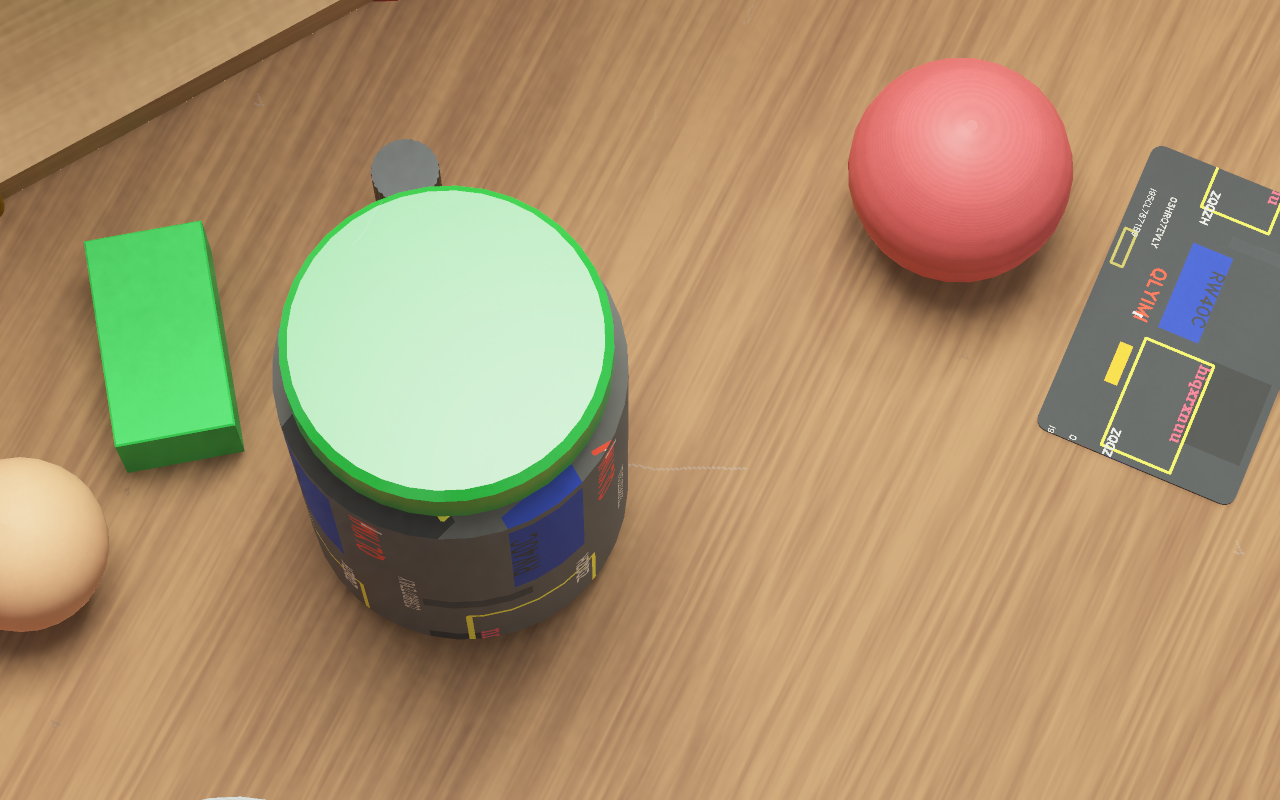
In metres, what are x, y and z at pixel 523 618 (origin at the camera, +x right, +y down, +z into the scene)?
(-0.029, 0.054, 0.792)

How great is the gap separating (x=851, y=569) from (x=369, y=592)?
12.2cm

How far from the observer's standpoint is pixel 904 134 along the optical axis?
2.607 ft

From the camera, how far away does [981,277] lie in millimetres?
812

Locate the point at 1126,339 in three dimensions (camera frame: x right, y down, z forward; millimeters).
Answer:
(126, -16, 832)

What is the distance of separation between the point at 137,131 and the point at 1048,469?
0.25m

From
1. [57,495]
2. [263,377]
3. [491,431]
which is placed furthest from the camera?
[263,377]

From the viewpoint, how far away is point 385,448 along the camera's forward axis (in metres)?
0.70

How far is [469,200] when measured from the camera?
0.72 metres

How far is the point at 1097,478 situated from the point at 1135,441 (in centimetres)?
1.4

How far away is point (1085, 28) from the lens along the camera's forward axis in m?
0.86

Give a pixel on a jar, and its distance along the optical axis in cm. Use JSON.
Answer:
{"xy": [456, 410], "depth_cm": 70.4}

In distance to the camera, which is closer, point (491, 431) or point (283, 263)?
point (491, 431)

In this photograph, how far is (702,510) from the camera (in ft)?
2.68

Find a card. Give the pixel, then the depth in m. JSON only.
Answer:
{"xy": [1179, 331], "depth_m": 0.833}

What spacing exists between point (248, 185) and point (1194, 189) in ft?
0.81

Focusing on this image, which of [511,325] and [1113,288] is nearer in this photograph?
[511,325]

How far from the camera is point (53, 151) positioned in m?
0.84

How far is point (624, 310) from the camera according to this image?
0.83 meters
